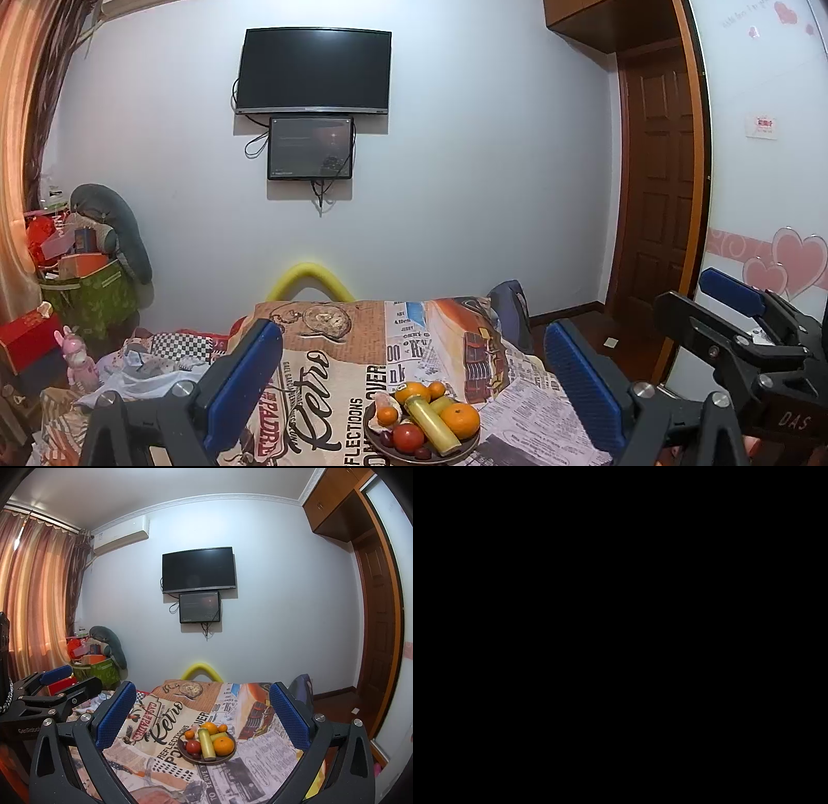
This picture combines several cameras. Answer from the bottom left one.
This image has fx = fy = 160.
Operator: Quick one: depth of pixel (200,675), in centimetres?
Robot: 162.4 centimetres, roughly.
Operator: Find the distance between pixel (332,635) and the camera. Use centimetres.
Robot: Close to 137.6 centimetres.
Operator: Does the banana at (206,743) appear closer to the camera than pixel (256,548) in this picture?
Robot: Yes.
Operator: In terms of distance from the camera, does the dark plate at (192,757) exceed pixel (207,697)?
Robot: No.
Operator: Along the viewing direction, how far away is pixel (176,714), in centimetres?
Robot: 63.8 centimetres or so.
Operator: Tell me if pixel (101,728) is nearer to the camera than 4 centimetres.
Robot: No.
